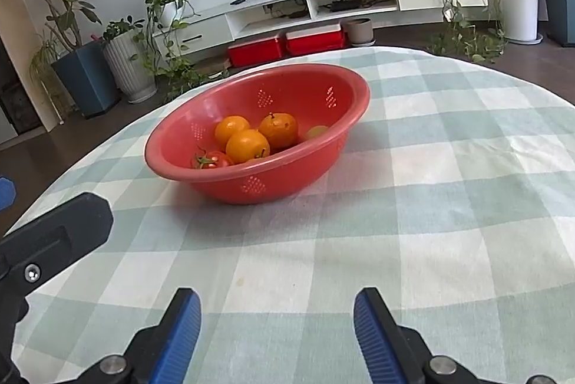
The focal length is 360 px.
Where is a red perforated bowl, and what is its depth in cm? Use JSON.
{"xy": [321, 94], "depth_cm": 33.7}
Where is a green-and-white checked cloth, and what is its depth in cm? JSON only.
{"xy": [508, 232], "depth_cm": 19.1}
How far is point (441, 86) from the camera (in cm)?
36.2
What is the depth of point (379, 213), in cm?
23.8
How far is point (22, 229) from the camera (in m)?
0.086
